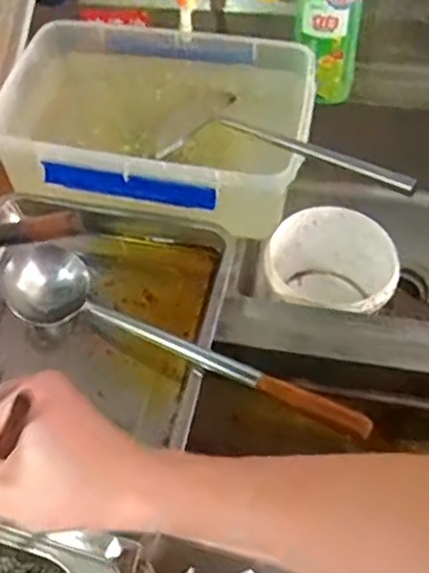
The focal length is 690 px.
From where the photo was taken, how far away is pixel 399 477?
39.9 centimetres

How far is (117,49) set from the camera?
3.280ft

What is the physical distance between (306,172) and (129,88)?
37.5cm

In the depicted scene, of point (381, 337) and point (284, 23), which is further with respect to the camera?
point (284, 23)

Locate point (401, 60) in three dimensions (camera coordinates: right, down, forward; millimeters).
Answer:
(288, -349, 1064)

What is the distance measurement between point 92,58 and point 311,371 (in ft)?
1.795

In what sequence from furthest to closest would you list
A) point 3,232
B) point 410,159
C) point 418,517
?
point 410,159 → point 3,232 → point 418,517

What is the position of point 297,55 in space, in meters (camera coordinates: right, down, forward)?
(0.115, -0.321, 0.950)

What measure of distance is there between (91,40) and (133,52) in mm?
64

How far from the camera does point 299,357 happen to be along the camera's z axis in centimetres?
86.5

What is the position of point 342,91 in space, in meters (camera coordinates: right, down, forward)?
(0.197, -0.302, 1.064)

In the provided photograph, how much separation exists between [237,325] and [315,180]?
0.437 m

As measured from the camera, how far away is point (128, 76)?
0.996m

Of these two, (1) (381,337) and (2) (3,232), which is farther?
(1) (381,337)

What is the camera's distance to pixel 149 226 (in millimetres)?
925

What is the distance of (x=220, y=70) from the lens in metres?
0.977

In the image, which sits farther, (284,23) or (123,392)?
(284,23)

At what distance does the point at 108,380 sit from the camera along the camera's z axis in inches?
34.55

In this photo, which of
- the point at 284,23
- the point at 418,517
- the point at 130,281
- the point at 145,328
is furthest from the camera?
the point at 284,23

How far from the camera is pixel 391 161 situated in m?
1.203

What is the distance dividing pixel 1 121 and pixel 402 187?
1.673 feet

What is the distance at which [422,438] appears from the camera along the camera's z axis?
119.7 centimetres

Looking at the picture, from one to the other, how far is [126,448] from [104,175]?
0.533 metres
